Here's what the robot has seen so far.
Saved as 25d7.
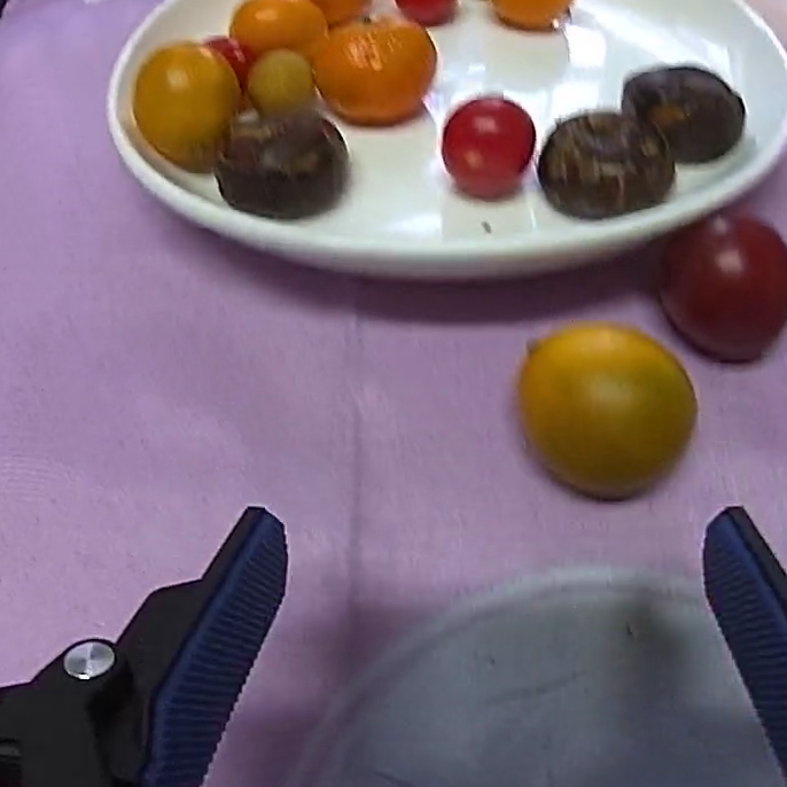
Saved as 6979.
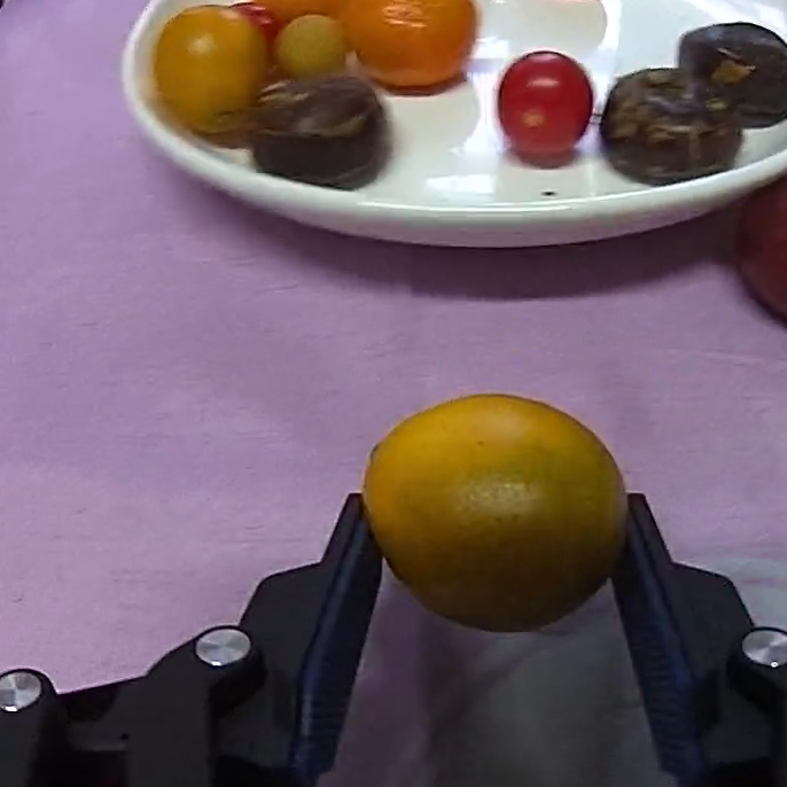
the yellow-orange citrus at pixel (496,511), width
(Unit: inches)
about 1.5 inches
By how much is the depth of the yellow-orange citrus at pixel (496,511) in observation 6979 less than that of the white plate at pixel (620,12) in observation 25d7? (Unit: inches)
8.0 inches
